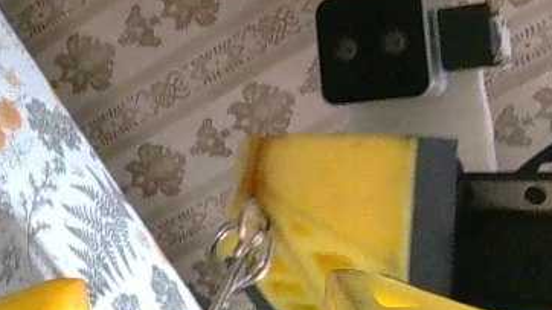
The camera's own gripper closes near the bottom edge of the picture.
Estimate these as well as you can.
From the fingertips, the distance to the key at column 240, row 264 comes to 0.05 m.
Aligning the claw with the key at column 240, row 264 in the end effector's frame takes 0.01 m to the right and 0.03 m down.
